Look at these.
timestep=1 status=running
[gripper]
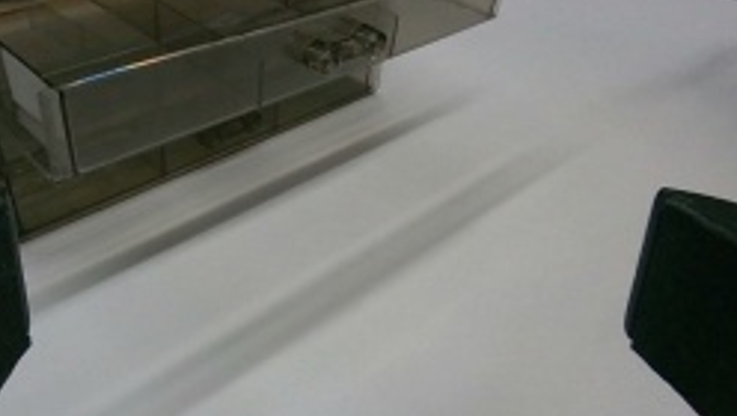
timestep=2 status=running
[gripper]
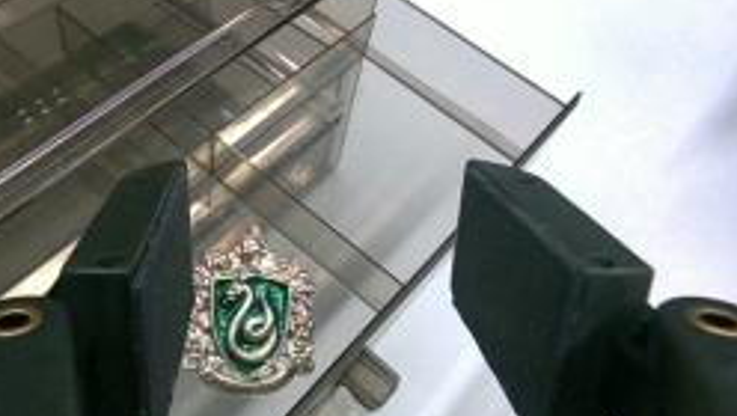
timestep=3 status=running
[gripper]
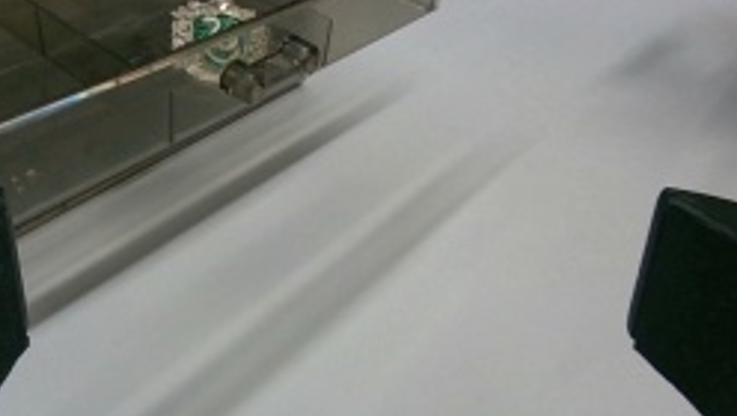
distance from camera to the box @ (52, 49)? 20.8 centimeters
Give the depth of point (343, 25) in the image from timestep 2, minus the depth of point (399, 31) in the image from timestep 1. -6.8 centimeters
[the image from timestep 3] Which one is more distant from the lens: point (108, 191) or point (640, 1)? point (640, 1)
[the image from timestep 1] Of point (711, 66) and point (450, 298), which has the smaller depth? point (450, 298)
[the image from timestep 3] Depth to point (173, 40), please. 24.7 centimeters
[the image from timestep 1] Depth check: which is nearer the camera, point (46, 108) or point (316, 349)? point (46, 108)
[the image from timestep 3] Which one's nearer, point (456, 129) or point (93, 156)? point (93, 156)
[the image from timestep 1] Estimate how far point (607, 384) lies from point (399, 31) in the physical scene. 15.7 centimeters
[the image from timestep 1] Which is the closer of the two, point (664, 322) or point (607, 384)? point (664, 322)
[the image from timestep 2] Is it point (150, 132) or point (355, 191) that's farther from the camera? point (355, 191)
